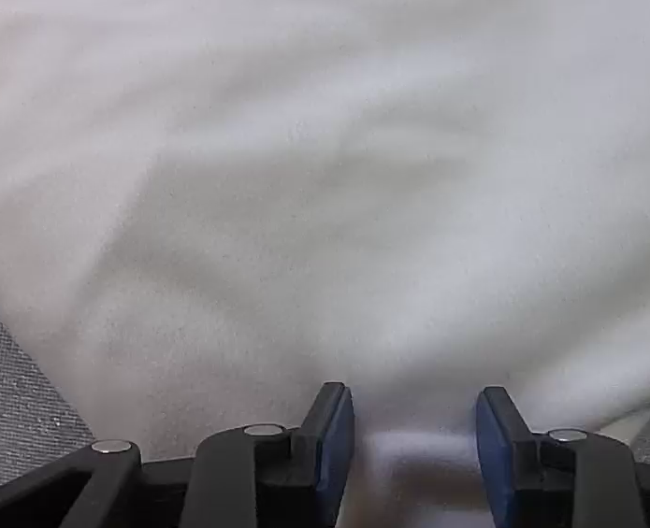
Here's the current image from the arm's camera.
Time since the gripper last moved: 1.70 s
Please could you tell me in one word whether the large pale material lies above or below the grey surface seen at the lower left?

Above

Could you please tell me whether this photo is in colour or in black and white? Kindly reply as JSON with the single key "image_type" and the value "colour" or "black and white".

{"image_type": "colour"}

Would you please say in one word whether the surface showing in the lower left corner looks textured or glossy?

Textured

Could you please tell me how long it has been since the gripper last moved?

It has been 1.70 s since the gripper last moved.

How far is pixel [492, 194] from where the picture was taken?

Approx. 15.2cm.

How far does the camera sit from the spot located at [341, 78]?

Approx. 15.7cm.

